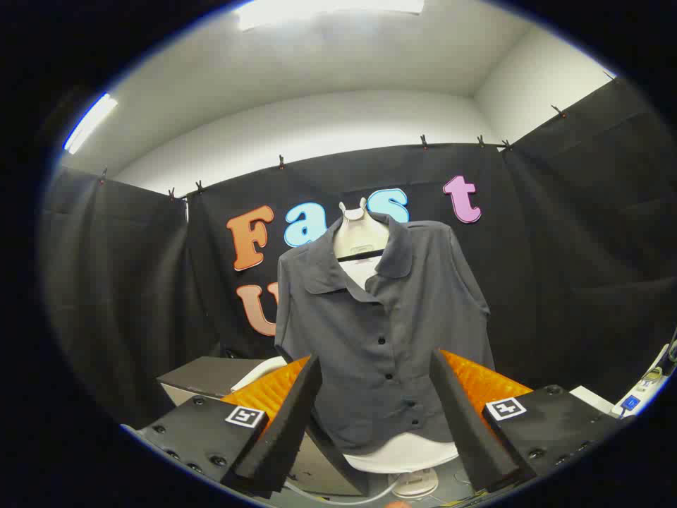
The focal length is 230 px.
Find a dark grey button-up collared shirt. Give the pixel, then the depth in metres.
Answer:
(384,331), 0.419 metres

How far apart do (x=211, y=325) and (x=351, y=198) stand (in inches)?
45.86

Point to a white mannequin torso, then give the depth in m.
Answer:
(357,232), 0.497 m

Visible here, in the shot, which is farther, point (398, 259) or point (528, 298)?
point (528, 298)

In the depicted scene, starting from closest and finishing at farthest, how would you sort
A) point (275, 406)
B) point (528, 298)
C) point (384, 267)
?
point (275, 406) → point (384, 267) → point (528, 298)

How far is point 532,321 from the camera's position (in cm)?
98.0

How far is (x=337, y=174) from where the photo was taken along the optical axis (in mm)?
1255

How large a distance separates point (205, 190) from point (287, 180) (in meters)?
0.576

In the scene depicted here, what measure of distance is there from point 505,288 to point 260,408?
1424 millimetres

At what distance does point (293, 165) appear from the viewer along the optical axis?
1.285 meters

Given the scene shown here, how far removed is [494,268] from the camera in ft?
3.588

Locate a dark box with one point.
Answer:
(209, 375)

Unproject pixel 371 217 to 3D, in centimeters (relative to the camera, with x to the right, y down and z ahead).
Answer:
(7.3, -9.4, 50.5)

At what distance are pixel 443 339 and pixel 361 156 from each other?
4.124 ft

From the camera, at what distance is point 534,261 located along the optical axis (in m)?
1.031

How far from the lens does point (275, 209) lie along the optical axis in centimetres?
122.5

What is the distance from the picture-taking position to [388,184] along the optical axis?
1234 mm

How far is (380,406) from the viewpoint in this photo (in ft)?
1.232

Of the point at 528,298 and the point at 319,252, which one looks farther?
the point at 528,298

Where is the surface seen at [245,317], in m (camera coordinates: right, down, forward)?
(-0.539, 0.405, 1.169)
